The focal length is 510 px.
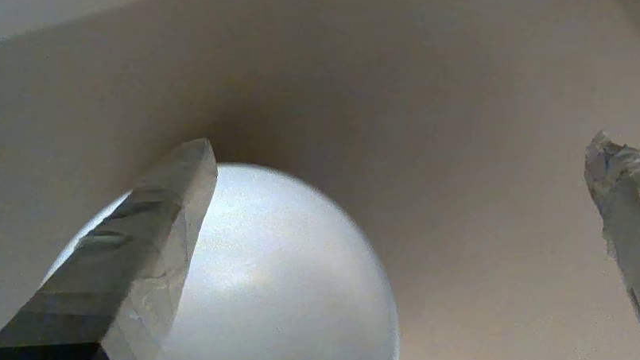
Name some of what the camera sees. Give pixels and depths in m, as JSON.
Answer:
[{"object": "dish", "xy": [283, 316], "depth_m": 0.199}]

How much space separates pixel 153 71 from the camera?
25.4 cm

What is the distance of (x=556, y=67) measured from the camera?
0.227m

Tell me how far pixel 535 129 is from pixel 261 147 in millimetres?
122

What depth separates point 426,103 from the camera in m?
0.228

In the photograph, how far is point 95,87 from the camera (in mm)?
255

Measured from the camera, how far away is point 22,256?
0.233 metres

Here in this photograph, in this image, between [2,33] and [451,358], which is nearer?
[451,358]

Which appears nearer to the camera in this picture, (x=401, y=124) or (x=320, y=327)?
(x=320, y=327)

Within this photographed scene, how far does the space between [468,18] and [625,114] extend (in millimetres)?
84

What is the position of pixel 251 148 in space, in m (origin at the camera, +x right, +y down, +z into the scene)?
(-0.030, -0.014, 0.233)

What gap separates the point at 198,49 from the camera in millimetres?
254

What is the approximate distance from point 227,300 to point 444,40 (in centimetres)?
15.2

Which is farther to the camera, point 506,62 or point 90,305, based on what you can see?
point 506,62

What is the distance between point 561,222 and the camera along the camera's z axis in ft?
0.659

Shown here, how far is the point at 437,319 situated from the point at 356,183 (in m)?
0.065

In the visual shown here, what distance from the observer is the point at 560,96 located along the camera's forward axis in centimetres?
22.1

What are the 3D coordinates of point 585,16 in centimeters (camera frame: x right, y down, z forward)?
(12.8, -7.9, 23.4)
